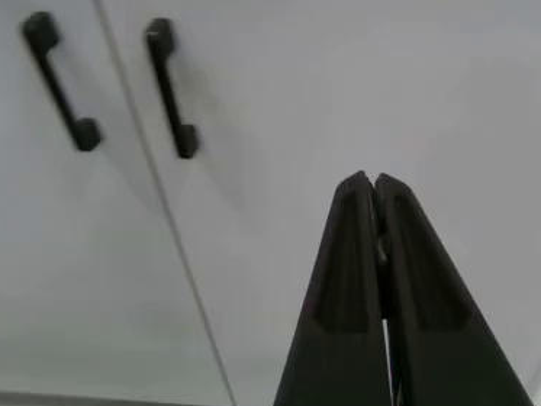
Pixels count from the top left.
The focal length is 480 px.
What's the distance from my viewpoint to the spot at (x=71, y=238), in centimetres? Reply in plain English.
In camera coordinates, the spot at (x=71, y=238) has a depth of 46.2 centimetres.

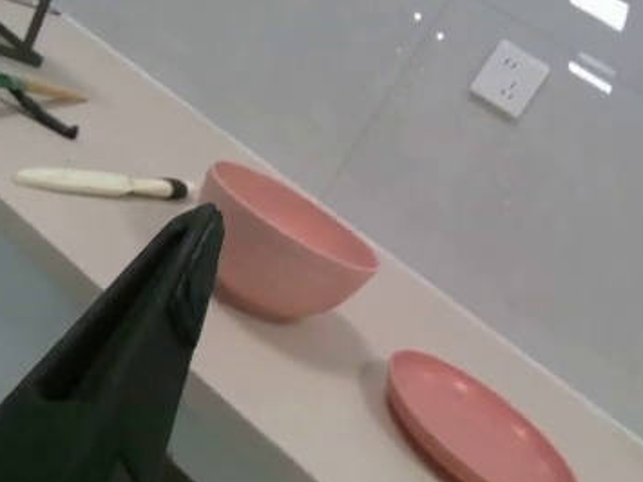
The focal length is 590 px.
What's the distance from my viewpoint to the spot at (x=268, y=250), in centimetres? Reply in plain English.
In camera coordinates, the spot at (x=268, y=250) has a depth of 37.7 centimetres.

